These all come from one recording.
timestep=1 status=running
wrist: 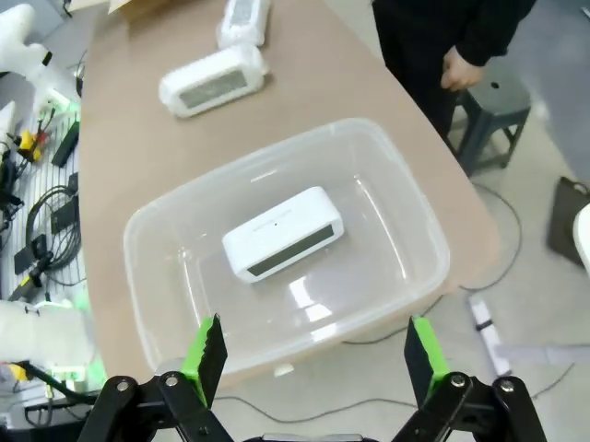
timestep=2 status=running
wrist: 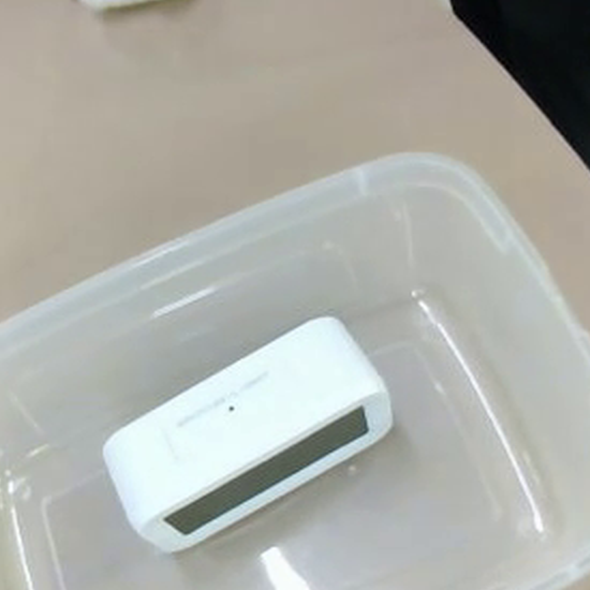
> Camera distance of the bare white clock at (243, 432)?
0.352 m
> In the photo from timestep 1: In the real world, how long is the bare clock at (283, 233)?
0.131 m
